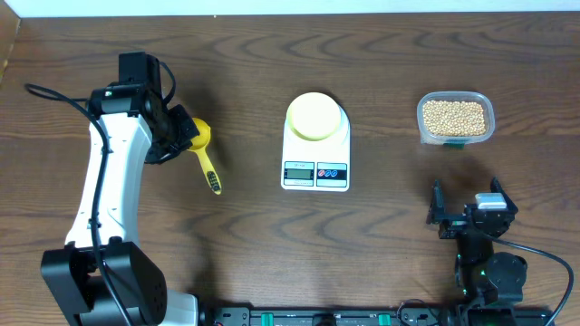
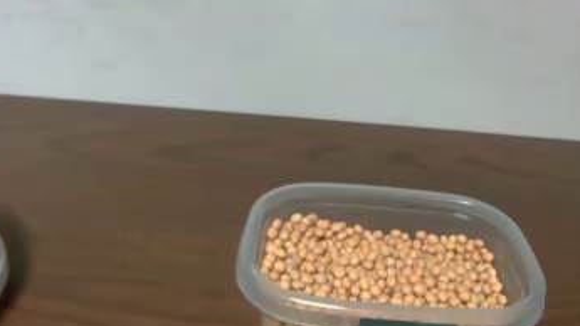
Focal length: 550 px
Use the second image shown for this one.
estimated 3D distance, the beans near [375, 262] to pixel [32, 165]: 0.35 m
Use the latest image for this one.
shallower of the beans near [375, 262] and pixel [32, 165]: The beans near [375, 262]
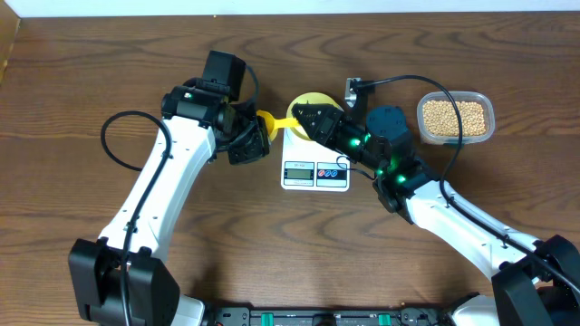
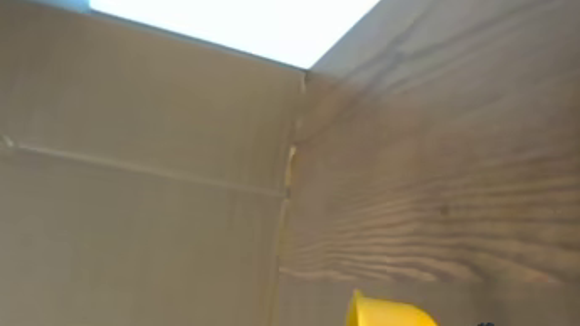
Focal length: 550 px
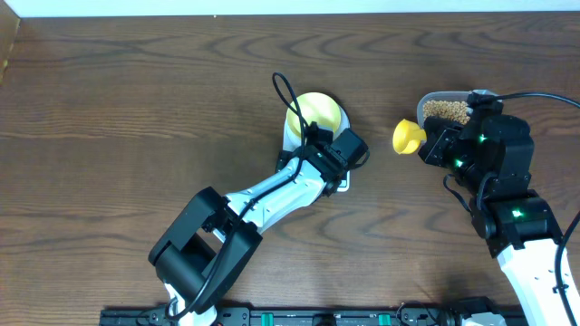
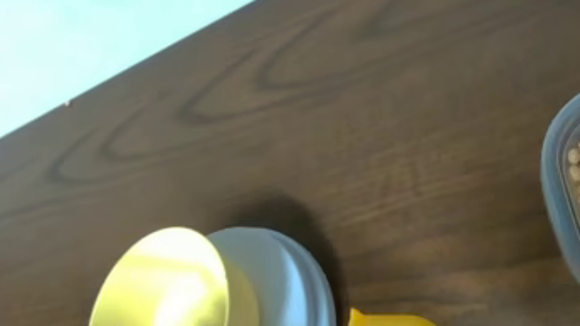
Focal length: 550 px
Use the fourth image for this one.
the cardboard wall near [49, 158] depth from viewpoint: 0.79 m
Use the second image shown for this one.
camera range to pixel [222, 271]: 0.38 m
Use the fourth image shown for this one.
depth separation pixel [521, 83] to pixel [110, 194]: 0.41 m
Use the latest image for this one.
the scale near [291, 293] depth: 0.33 m
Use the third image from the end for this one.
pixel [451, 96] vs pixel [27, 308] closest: Pixel [451, 96]
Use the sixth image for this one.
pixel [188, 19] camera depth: 0.57 m
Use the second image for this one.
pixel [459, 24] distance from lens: 0.56 m
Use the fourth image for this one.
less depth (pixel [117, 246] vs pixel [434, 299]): Pixel [434, 299]
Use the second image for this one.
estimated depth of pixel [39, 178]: 0.48 m
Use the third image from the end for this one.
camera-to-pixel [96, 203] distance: 0.80 m
